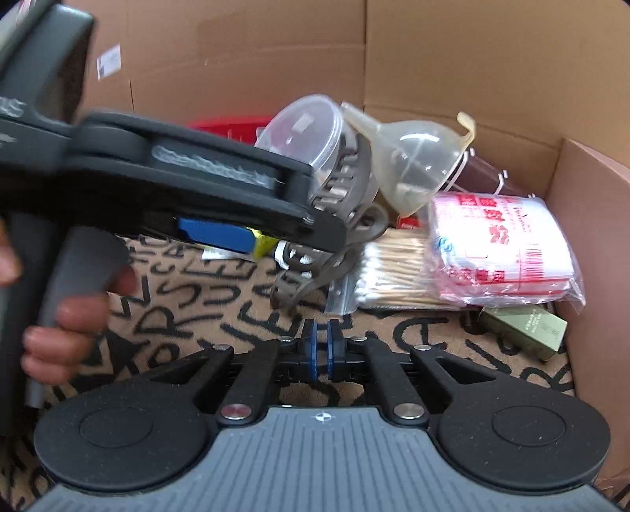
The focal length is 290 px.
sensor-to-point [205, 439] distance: 45 millimeters
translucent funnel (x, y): [416, 158]
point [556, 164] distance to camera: 215 millimeters
